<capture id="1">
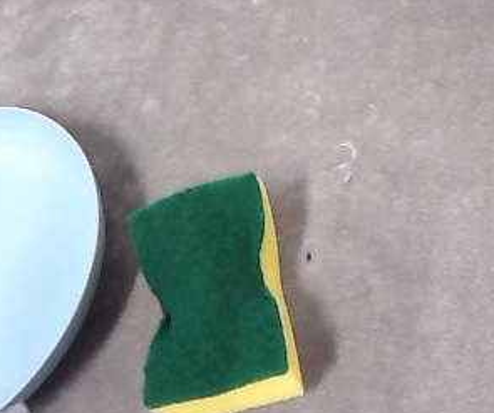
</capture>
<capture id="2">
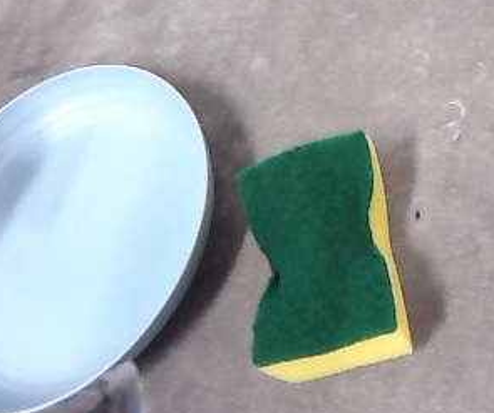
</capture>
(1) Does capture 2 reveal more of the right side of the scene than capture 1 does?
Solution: no
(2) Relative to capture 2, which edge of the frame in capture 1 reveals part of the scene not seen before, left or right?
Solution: right
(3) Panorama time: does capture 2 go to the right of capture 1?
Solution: no
